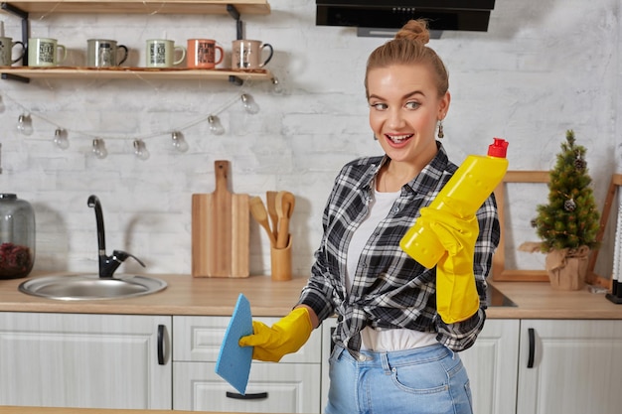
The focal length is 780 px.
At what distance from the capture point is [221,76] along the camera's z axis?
2869 millimetres

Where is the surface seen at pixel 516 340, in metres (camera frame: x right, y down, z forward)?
(0.67, 0.43, 2.52)

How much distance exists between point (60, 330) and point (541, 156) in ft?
6.13

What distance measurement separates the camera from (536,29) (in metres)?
2.97

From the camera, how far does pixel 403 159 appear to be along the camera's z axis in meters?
1.60

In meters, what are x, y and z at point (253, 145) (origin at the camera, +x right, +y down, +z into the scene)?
(-0.22, -0.24, 3.02)

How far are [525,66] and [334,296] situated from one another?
164cm

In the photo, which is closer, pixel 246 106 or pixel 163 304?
pixel 163 304

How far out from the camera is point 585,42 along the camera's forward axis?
2.97 m

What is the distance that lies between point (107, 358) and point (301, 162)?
3.40 feet

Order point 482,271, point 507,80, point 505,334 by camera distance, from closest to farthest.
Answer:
point 482,271
point 505,334
point 507,80

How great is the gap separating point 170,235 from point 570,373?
155 centimetres

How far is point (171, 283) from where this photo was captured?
287 centimetres

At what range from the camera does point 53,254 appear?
308 centimetres

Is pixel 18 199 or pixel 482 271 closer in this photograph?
pixel 482 271

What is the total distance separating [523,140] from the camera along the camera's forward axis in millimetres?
2994

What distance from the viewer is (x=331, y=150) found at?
3008 millimetres

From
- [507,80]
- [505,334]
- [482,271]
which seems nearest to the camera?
[482,271]

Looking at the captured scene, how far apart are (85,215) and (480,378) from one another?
63.9 inches

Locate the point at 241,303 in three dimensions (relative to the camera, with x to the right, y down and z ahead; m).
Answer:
(-0.13, 0.18, 1.43)

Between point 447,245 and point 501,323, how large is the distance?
4.19ft

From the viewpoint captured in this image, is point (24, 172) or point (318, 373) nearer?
point (318, 373)

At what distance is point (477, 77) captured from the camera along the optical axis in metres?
2.98
